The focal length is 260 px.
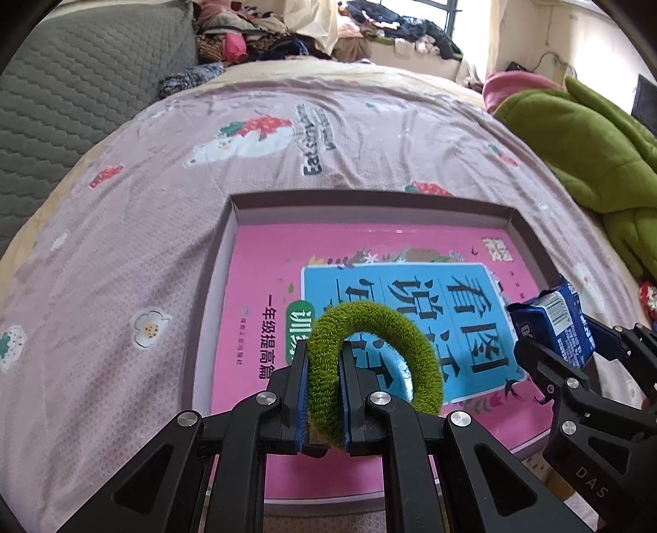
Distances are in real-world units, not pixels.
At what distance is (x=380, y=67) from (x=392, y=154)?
1.15 metres

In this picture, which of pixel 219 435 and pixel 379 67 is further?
pixel 379 67

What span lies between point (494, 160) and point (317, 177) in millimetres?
325

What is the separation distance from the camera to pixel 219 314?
0.544ft

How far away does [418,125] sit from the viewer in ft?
1.33

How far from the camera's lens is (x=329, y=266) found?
19.9cm

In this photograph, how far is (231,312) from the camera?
0.17 metres

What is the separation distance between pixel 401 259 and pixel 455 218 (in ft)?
0.28

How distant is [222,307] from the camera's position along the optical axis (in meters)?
0.17

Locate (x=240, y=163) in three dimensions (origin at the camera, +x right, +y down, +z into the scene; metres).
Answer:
(-0.108, -0.128, 0.288)

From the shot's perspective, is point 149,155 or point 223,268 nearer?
point 223,268

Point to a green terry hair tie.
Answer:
(417,350)

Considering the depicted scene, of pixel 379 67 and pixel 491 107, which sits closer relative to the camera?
pixel 491 107

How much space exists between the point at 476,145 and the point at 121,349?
568 millimetres

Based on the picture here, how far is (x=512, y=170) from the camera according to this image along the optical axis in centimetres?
34.5

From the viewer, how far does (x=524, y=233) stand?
21.8 cm

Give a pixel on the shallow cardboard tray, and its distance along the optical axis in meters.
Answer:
[514, 220], 0.231 meters

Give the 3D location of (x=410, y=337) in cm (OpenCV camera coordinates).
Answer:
(4.0, 3.4, 11.9)

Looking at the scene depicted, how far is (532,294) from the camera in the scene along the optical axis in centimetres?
19.0
